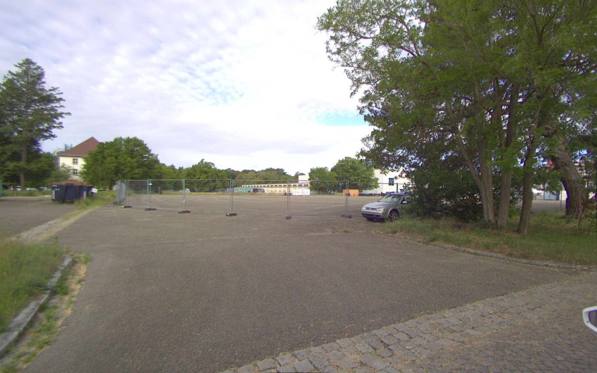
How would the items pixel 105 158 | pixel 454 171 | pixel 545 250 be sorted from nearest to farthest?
pixel 545 250 < pixel 454 171 < pixel 105 158

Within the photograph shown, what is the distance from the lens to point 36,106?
231 feet

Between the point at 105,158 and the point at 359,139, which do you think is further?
the point at 105,158

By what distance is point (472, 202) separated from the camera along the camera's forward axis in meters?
12.0

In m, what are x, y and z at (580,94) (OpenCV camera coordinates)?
(5.07, -1.65, 5.56)

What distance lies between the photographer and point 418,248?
27.0ft

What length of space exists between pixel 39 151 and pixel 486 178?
97.0m

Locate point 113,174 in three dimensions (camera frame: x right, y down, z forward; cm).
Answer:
(-4058, -300, 6633)

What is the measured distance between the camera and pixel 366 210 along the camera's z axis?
15.1 m

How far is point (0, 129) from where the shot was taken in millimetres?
65529

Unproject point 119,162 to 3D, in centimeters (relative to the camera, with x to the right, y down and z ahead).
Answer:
(-4120, -581, 6944)

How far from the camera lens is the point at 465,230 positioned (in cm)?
1007

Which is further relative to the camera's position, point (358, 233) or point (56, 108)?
point (56, 108)

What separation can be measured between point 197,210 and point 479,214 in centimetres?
1520

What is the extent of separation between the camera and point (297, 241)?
889cm

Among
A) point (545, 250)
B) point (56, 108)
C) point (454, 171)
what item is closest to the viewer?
point (545, 250)

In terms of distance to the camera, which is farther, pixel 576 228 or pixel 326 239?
pixel 576 228

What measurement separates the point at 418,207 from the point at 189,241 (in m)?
9.05

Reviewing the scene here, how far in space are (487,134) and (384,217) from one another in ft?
17.7

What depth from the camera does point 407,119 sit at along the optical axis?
11.2 m

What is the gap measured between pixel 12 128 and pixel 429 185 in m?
87.7

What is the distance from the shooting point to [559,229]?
1144cm

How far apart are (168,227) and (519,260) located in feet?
35.1
